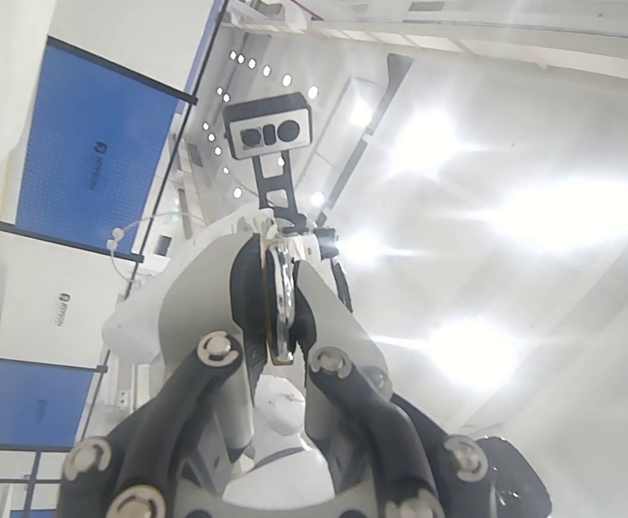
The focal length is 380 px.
Question: In this picture, how far from the camera is point (x=82, y=410)?
Answer: Roughly 398 cm from the viewpoint.

Question: Straight-line distance, point (x=372, y=465) to point (x=396, y=247)?
Answer: approx 554 cm

Question: I want the one farther from the camera, point (x=535, y=248) or point (x=372, y=465).
Answer: Point (x=535, y=248), by depth.

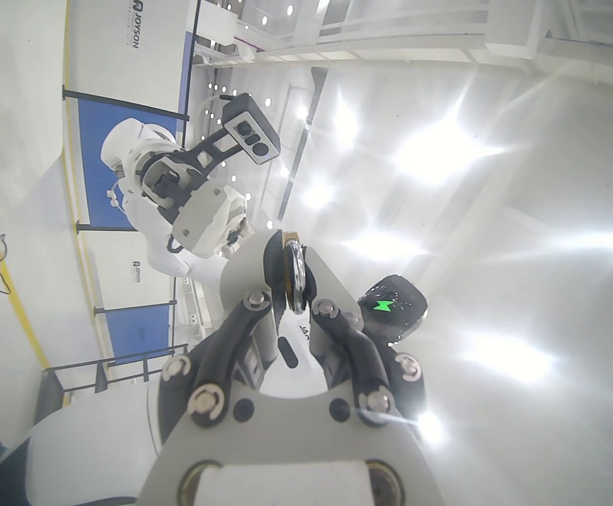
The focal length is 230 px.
Question: In this picture, how far from the camera is point (x=514, y=36)?
Answer: Roughly 245 cm from the viewpoint.

Question: Straight-line distance, point (x=493, y=383) to point (x=486, y=170)?
Answer: approx 321 cm

Question: I want the one farther from the camera, point (x=321, y=109) or point (x=493, y=383).
Answer: Point (x=321, y=109), by depth.

